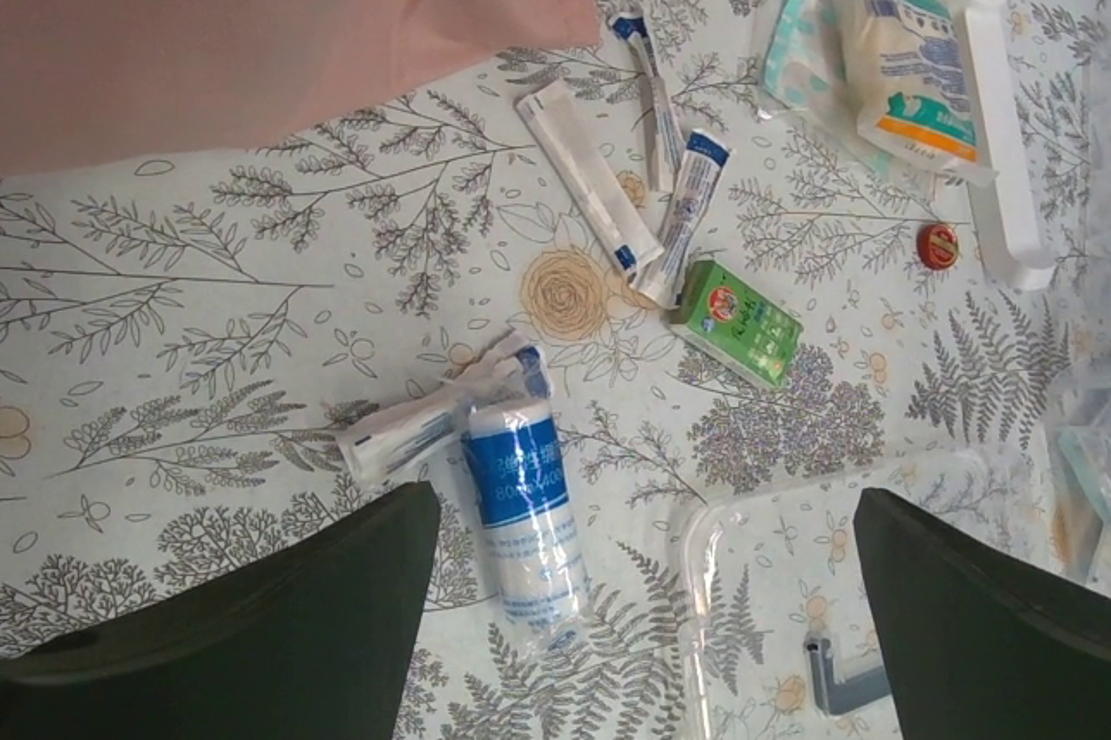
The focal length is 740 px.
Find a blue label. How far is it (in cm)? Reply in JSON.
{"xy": [516, 464], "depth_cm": 26.7}
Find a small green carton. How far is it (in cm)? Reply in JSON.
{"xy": [728, 319], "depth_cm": 33.0}
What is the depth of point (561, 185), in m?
0.32
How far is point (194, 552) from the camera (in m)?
0.25
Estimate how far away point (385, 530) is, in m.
0.12
